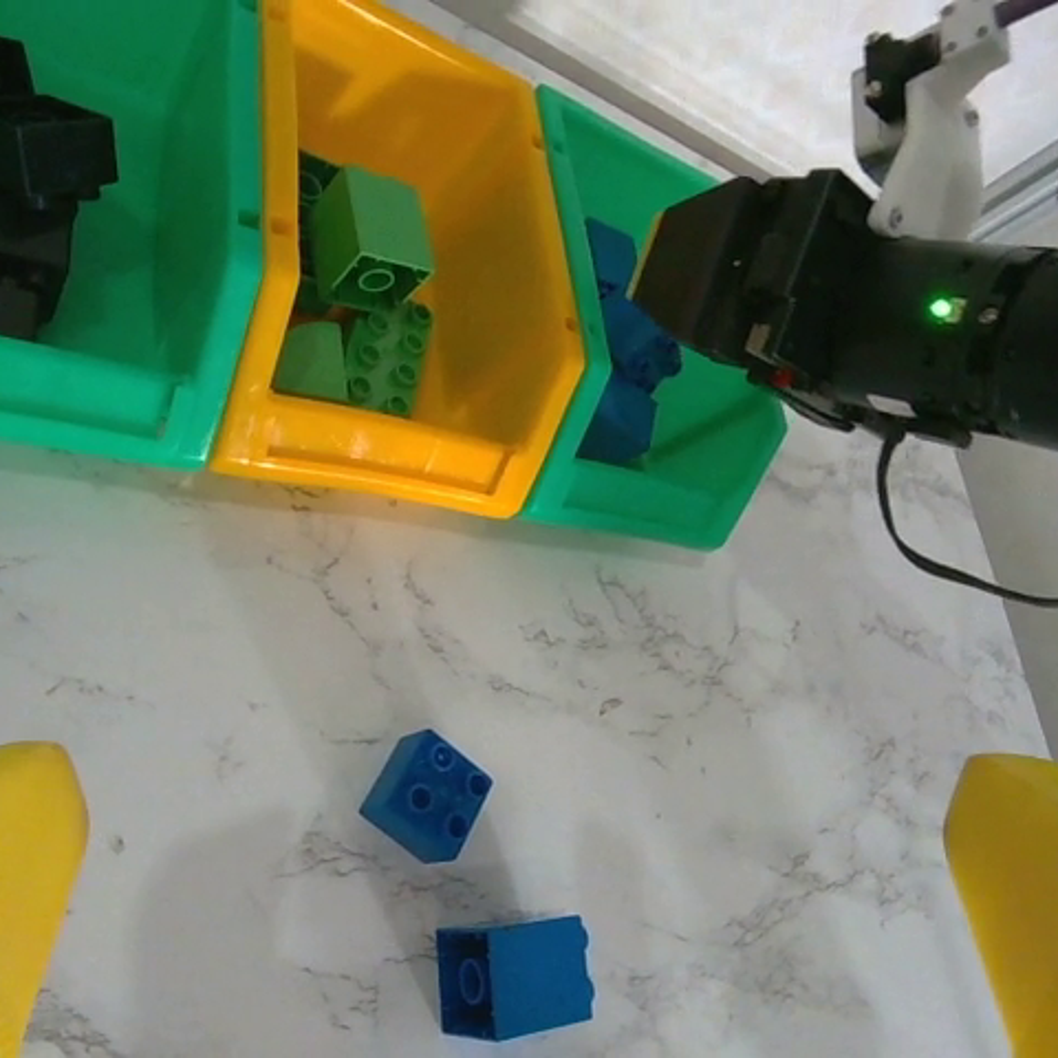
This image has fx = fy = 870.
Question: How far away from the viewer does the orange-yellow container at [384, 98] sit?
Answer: Around 34.4 centimeters

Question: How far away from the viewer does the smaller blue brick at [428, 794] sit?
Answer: Around 28.0 centimeters

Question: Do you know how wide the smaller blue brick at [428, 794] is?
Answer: Around 3.6 centimeters

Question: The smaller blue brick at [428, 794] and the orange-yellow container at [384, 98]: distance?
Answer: Around 26.8 centimeters

